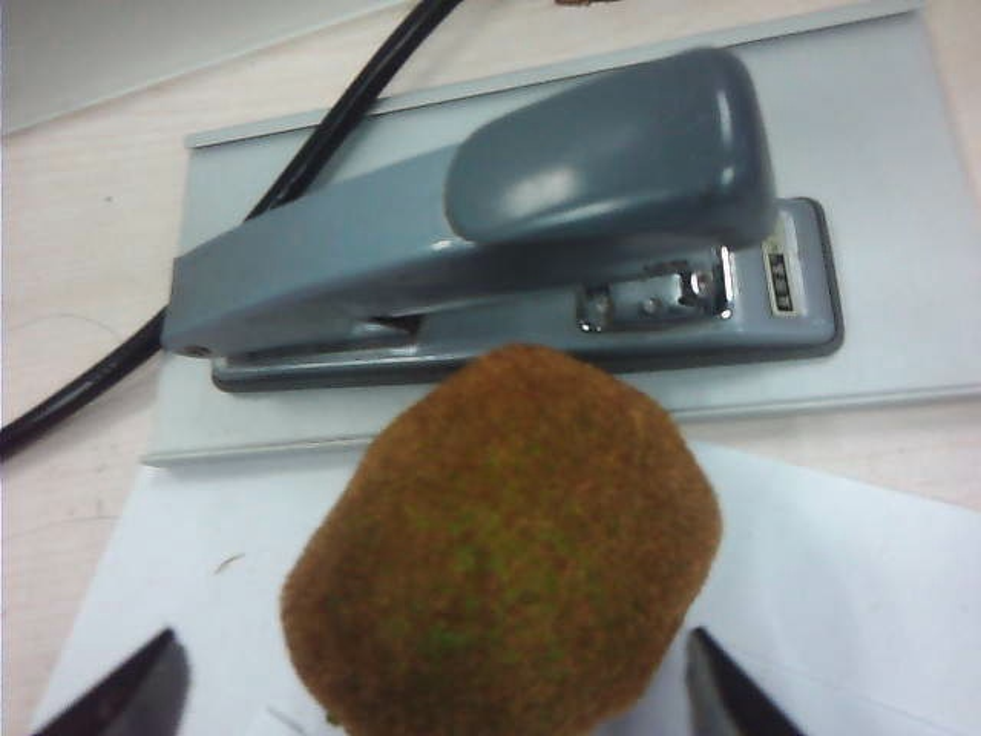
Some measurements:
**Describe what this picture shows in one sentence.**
A fuzzy brown lump with green patches sits between the dark tips of a gripper, in front of a grey stapler resting on a flat grey plate, with a black cable and white paper on a pale wooden surface.

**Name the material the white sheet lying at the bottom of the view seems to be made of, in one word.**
Paper

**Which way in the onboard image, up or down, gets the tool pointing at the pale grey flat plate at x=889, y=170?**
Up

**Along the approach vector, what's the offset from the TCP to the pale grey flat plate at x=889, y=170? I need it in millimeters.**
82 millimetres

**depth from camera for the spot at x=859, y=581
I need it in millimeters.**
125 millimetres

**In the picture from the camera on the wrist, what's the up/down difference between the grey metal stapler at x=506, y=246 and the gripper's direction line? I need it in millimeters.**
42 millimetres up

